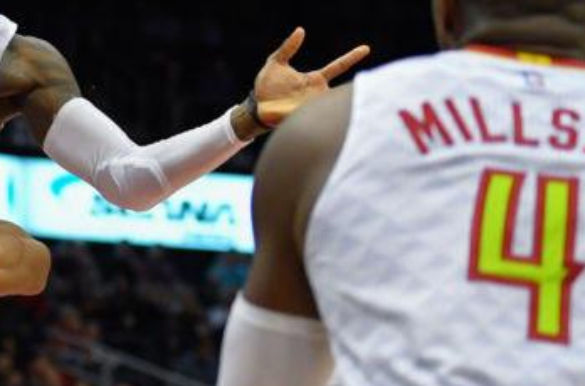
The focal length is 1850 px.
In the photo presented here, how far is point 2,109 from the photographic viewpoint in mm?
5104

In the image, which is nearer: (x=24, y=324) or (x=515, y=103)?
(x=515, y=103)

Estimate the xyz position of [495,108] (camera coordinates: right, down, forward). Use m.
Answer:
(0.27, -0.11, 2.51)

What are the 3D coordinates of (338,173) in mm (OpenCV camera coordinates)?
(62, -26, 2503)

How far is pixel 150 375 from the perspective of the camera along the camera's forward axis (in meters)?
18.9

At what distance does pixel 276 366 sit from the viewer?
8.57 ft

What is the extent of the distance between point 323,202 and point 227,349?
1.00 feet

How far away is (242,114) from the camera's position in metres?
4.65

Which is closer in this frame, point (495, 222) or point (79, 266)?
point (495, 222)

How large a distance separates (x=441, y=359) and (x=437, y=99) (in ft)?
1.21

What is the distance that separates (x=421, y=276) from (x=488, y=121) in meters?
0.23

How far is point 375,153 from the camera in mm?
2502

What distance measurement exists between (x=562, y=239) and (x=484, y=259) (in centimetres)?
11

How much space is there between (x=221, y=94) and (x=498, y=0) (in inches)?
802

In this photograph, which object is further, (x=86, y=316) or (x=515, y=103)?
(x=86, y=316)

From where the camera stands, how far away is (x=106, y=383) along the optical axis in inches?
709

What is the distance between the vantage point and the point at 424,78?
2.55 metres

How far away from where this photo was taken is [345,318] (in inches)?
98.1

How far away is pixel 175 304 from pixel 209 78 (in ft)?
13.5

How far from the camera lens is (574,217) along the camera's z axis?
8.03 feet

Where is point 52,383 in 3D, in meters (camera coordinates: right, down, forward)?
(-2.13, 1.70, 16.33)
